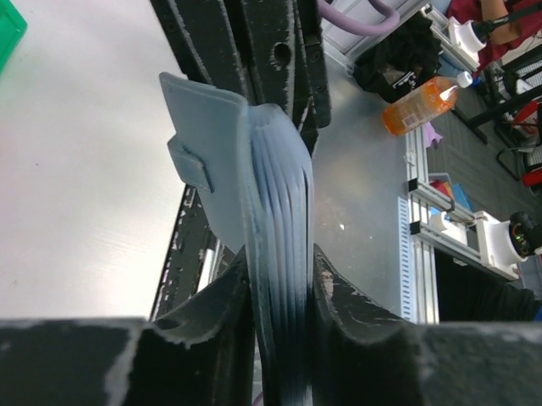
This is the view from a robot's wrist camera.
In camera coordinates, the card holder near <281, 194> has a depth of 10.0 cm.
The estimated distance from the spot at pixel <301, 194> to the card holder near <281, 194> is 0.6 cm.
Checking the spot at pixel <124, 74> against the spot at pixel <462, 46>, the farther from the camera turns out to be the spot at pixel <462, 46>.
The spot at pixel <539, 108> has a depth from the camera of 359.9 cm.
